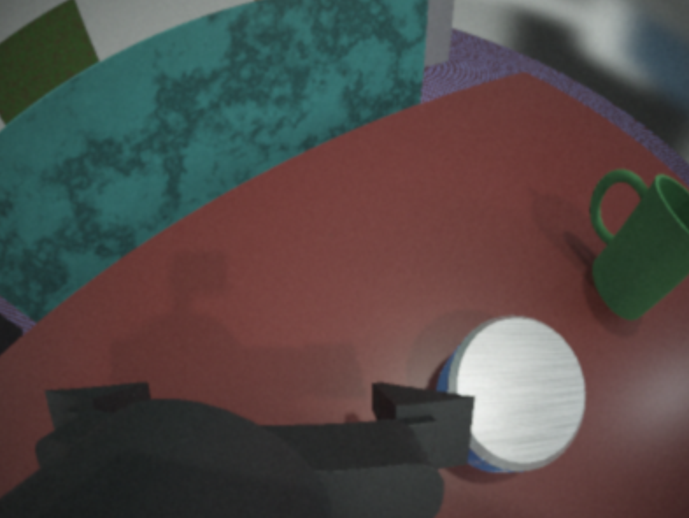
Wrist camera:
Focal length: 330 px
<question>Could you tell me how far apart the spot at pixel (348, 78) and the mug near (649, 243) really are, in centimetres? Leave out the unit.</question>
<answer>57.7</answer>
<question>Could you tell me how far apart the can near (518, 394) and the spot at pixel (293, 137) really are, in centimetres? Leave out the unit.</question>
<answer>57.7</answer>
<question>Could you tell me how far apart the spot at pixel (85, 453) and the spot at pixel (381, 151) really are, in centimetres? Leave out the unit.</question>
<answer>31.4</answer>
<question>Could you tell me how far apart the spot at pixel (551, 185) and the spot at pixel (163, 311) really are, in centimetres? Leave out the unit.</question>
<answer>36.5</answer>
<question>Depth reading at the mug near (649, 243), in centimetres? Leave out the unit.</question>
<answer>15.2</answer>
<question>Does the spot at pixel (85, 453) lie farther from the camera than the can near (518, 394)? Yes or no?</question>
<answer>No</answer>
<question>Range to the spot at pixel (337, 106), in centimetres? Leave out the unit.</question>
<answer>61.0</answer>
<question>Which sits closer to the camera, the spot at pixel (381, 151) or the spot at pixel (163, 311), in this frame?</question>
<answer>spot at pixel (163, 311)</answer>
